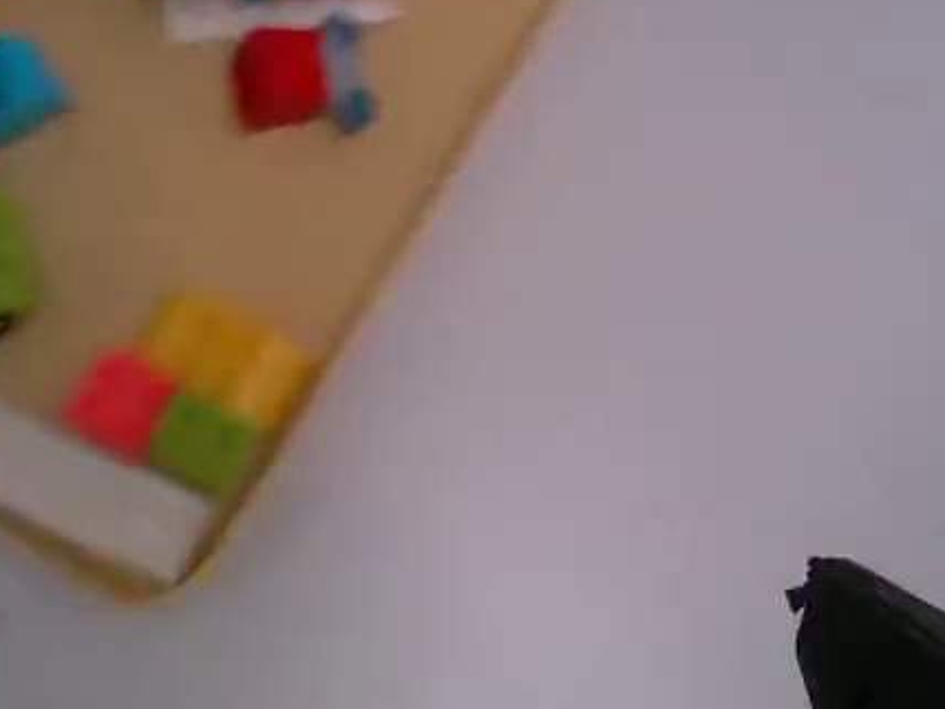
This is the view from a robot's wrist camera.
Turn this photo upside down. Is the white block at pixel x=76, y=489 then to the right or left of the gripper?
(a) left
(b) right
Answer: (b) right
Printed on a clear overhead transparency and flipped over, which side of the yellow block at pixel x=232, y=358 would the white block at pixel x=76, y=489 show up on, right or left?
(a) right
(b) left
Answer: (a) right
To push the green block at pixel x=204, y=447 off the nearer of the photo's left and right edges, which side of it do I poke, left or right?
(a) right
(b) left
Answer: (a) right
From the middle of the image, which direction, left or right, should a sideways sweep go so that it meets the yellow block at pixel x=232, y=358 on its way to the border?
(a) right
(b) left
Answer: (b) left
